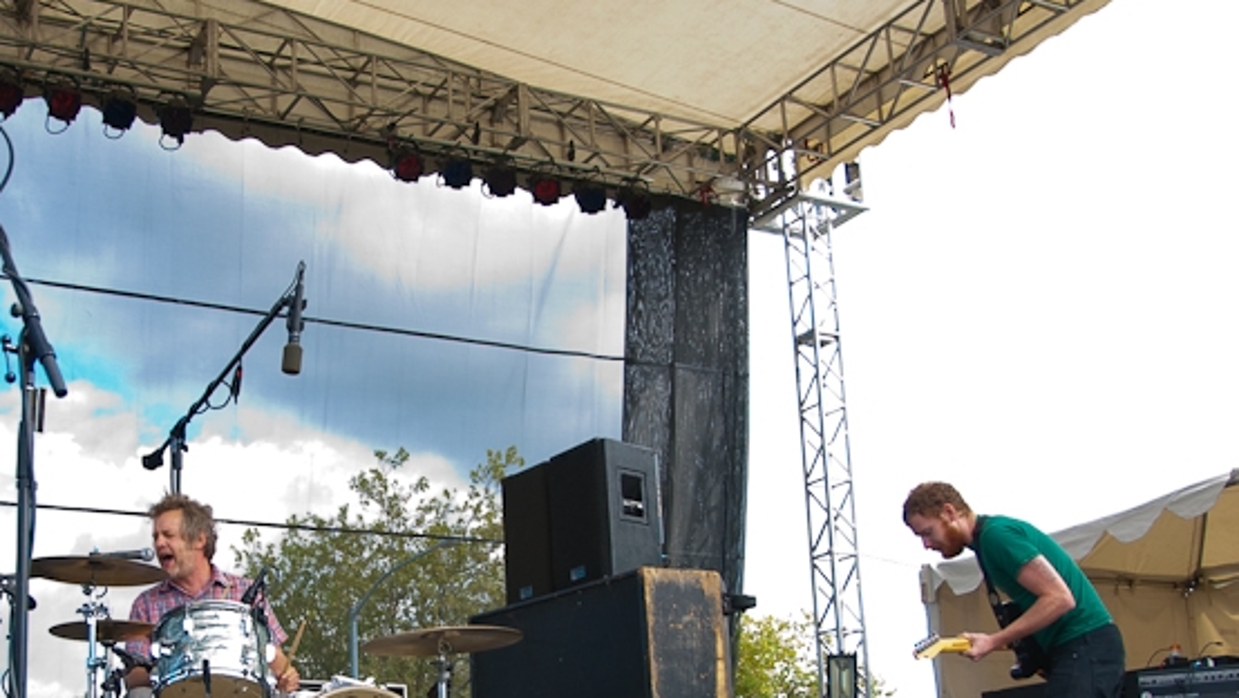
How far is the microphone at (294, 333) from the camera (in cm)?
493.4
